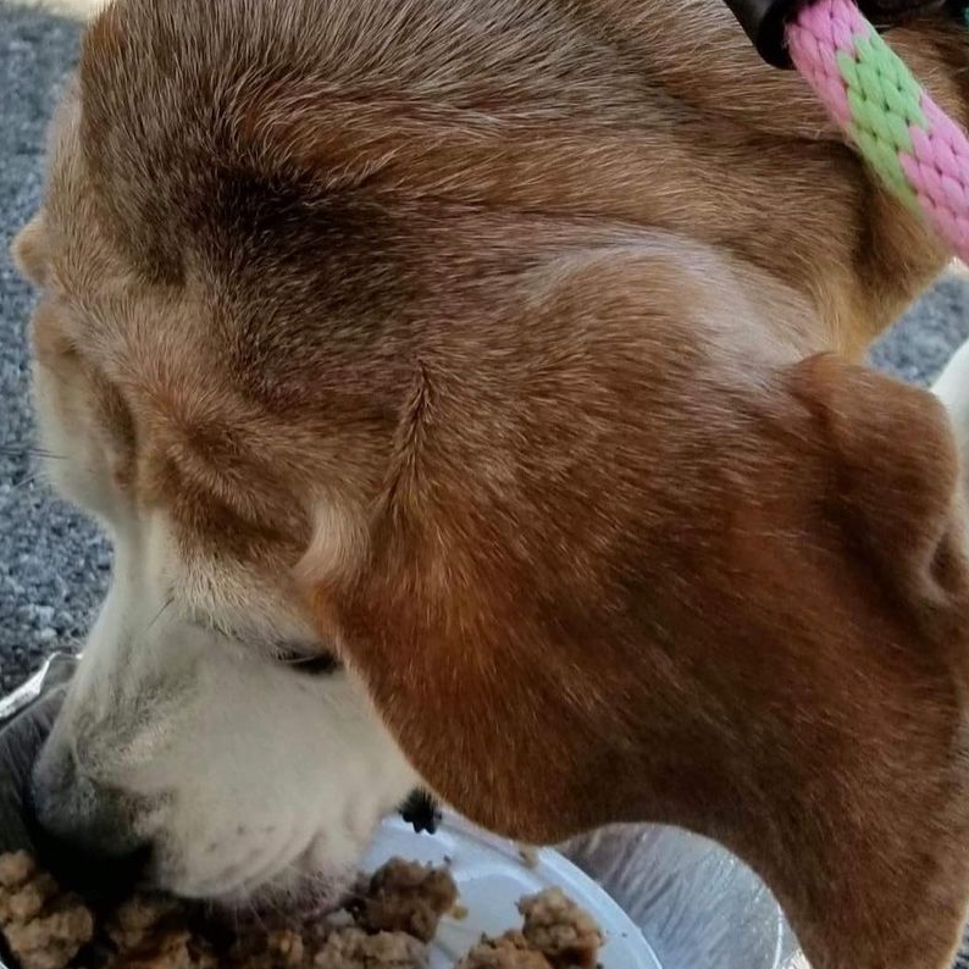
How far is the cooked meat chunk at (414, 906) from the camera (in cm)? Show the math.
Edge pixels: (359, 900), (457, 900)
Physical size ~ 2.0 cm
Size in pixels = 457 - 359 = 98 px
Focal length ~ 1980 px
Depth = focal length * physical size / size in pixels = 1980 * 2.0 / 98 = 40.4 cm
